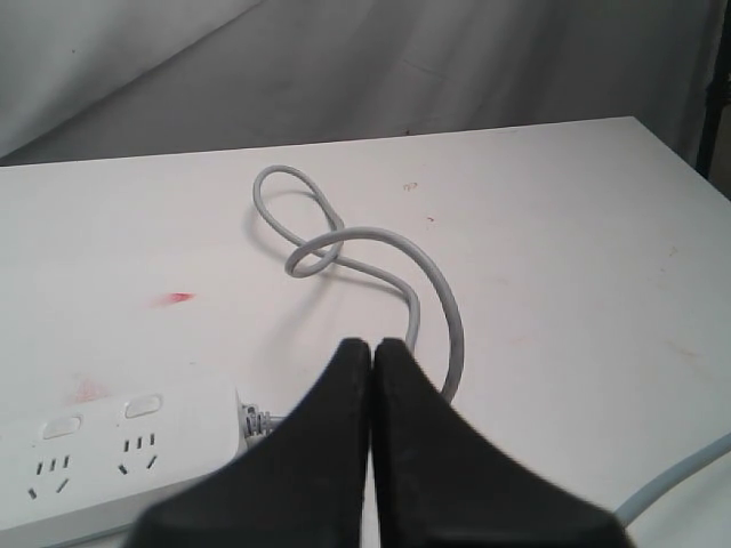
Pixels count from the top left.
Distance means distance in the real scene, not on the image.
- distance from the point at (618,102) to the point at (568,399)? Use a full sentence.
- The distance of the point at (618,102) from the point at (568,399) is about 79.6 cm.
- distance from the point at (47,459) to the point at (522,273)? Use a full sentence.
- The distance of the point at (47,459) from the point at (522,273) is about 33.5 cm.
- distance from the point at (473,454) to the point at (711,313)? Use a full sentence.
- The distance of the point at (473,454) from the point at (711,313) is about 39.1 cm.
